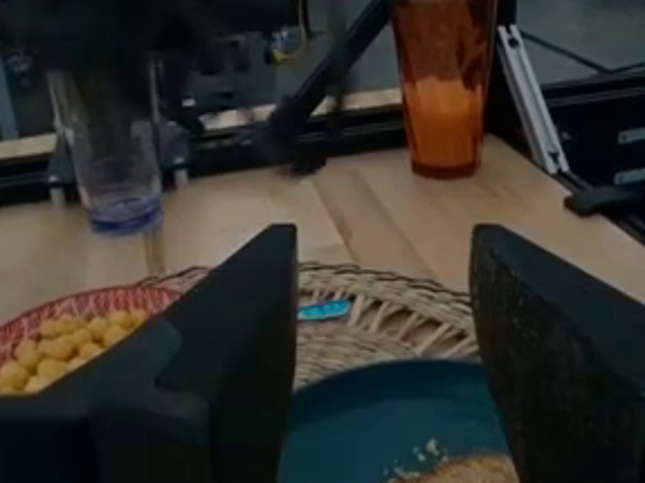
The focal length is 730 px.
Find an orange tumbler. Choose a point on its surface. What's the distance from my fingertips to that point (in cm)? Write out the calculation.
Where the fingertips would meet: pixel (398, 263), depth ≈ 11.0 cm
Orange tumbler: pixel (443, 14), depth ≈ 59.3 cm
Forward = object depth − fingertip depth = 59.3 − 11.0 = 48.3 cm
Right of the fingertips ≈ 8.2 cm
Down from the fingertips ≈ -11.8 cm
Straight-line distance = √(forward² + right² + down²) = √(48.3² + 8.2² + (-11.8)²) = 50.4 cm
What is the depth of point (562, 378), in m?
0.075
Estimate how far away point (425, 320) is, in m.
0.428
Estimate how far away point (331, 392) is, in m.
0.327
